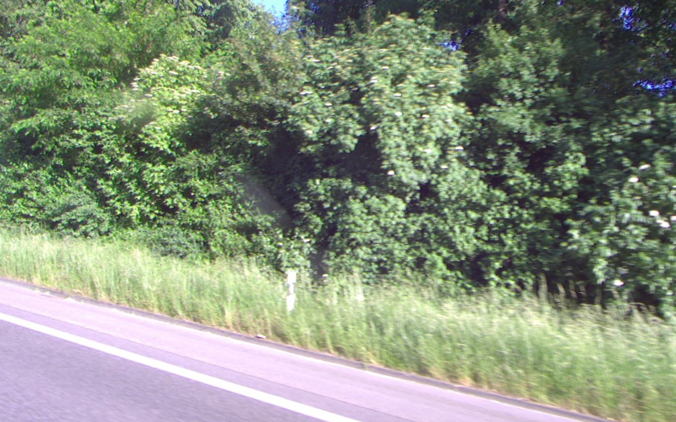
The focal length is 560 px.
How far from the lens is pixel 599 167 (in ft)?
35.1

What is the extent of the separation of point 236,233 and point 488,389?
9.01 metres

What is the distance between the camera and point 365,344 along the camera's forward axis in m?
9.22

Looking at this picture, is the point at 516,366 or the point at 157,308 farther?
the point at 157,308

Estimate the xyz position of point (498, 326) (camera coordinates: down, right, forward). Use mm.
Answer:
(1719, 2497, 8402)

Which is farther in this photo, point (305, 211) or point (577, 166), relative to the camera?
point (305, 211)

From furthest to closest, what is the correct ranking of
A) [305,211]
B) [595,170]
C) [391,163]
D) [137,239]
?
[137,239] > [305,211] > [391,163] > [595,170]

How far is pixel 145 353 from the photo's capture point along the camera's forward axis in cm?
798

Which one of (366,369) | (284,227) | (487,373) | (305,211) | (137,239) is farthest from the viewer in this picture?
(137,239)

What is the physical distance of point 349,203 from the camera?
13373 mm

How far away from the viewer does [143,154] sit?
1960cm

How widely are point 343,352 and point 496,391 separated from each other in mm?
2745

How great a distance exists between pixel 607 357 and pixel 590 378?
923 millimetres

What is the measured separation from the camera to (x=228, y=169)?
16.2m

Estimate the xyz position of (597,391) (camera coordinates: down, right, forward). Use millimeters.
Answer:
(2318, 3484, 7056)

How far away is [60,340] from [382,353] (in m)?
4.77

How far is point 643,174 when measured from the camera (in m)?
9.59

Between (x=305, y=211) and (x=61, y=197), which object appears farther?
(x=61, y=197)

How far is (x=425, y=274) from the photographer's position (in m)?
12.3

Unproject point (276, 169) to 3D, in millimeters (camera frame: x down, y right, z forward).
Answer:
(-1042, -1619, 15493)

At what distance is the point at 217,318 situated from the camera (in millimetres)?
11148

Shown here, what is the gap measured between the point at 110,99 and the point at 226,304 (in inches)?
469

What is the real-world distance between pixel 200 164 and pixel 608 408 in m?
12.8
